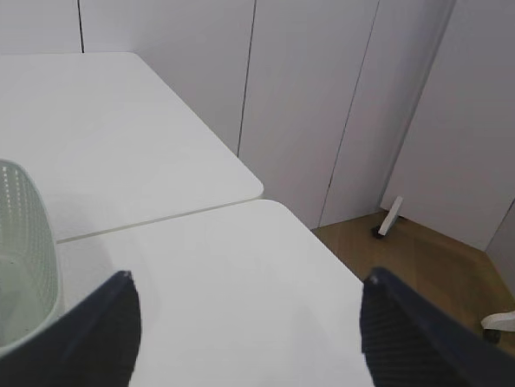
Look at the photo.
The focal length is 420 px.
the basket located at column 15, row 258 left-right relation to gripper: Left.
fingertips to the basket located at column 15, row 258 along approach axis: 23.4cm.
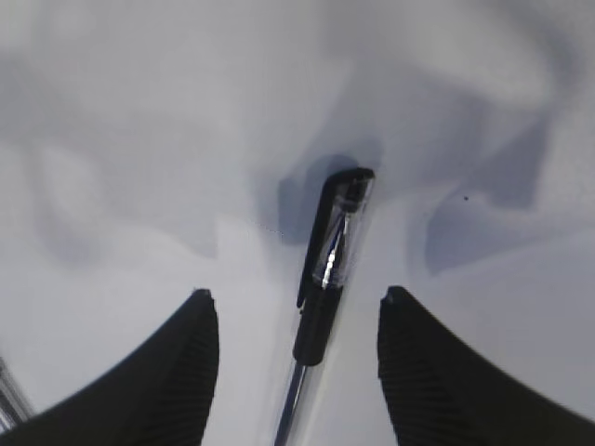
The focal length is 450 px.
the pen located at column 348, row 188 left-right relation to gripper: Right.
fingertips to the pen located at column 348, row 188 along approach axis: 1.5cm.
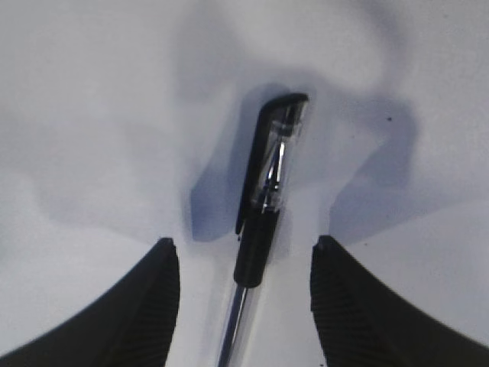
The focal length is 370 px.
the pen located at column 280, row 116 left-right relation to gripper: Right.
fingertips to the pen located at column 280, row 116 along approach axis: 0.6cm.
